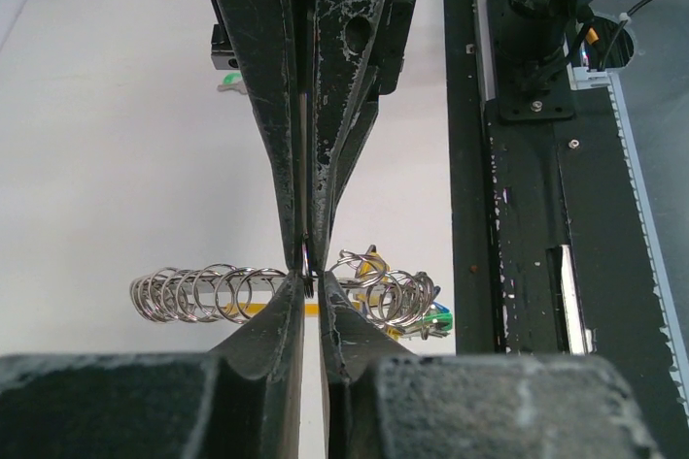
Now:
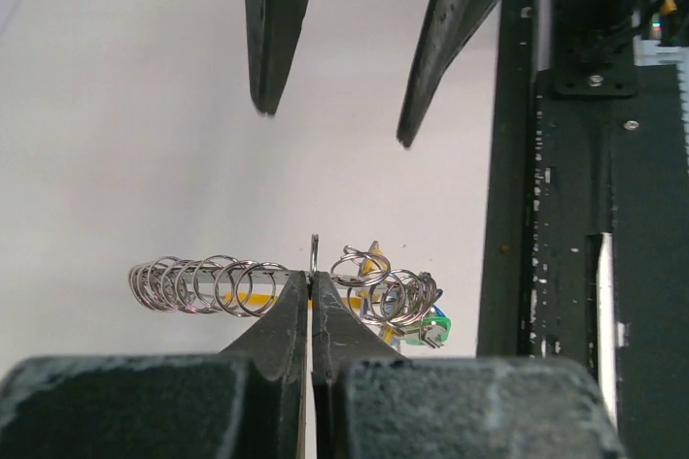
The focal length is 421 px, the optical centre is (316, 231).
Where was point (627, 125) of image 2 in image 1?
[571, 144]
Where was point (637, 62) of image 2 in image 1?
[573, 87]
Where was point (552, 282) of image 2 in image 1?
[520, 297]
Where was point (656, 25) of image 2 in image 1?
[584, 54]
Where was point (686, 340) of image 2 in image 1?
[649, 339]
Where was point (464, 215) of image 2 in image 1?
[431, 240]
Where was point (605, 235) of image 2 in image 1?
[564, 247]
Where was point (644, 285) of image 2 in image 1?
[605, 291]
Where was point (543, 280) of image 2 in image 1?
[512, 295]
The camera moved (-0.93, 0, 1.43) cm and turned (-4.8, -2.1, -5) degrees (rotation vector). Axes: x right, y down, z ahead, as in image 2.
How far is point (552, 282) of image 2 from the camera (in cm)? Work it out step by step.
In image 1: (520, 297)
Lens distortion: small
With the camera's turn undone = (520, 297) rotated by (4.8, 2.1, 5) degrees = (532, 280)
Disparity in x = 532 − 552 = -20 px
Pixels from centre = 532 − 316 = 216 px
Depth = (focal length × move right − pixels from centre × move ahead) ÷ disparity = (421 × (-0.93) − 216 × 1.43) ÷ (-20) = (-391.53 − 308.88) ÷ (-20) = -700.41 ÷ (-20) = 35.0 cm
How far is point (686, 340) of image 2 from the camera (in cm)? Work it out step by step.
In image 1: (649, 339)
Lens distortion: small
With the camera's turn undone = (649, 339) rotated by (4.8, 2.1, 5) degrees = (658, 334)
Disparity in x = 658 − 686 = -28 px
Pixels from centre = 658 − 316 = 342 px
Depth = (focal length × move right − pixels from centre × move ahead) ÷ disparity = (421 × (-0.93) − 342 × 1.43) ÷ (-28) = (-391.53 − 489.06) ÷ (-28) = -880.59 ÷ (-28) = 31.4 cm
